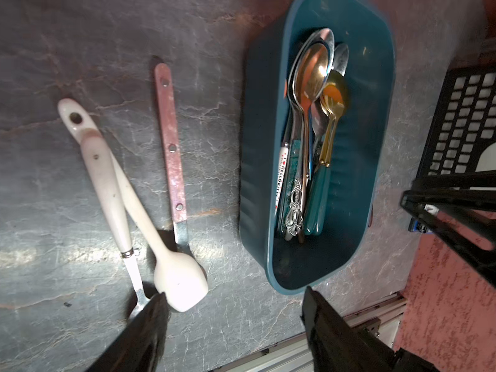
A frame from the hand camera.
Figure out the distance from the fingertips to the white ceramic spoon. Tell me briefly.
=> 3.7 inches in a straight line.
What's the straight-line gap from fingertip to the dark teal storage box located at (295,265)? Answer in a sentence.
=> The dark teal storage box is 6.2 inches away.
